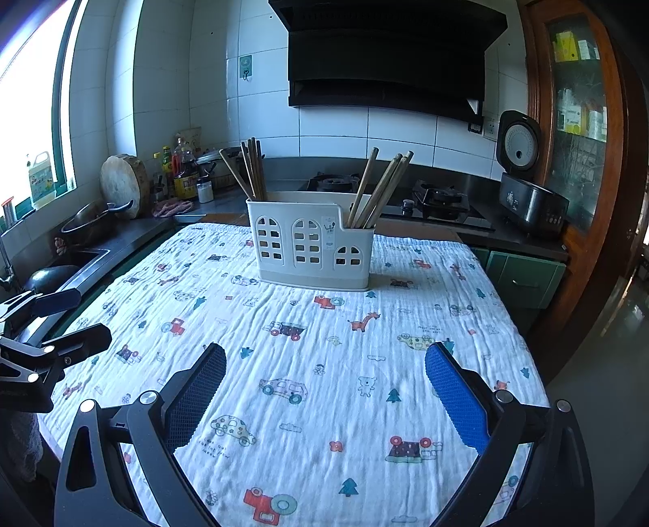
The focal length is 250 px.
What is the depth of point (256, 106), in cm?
101.5
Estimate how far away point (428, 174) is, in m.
1.05
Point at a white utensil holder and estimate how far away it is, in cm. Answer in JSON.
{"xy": [303, 244], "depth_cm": 36.9}
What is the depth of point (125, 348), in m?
0.28
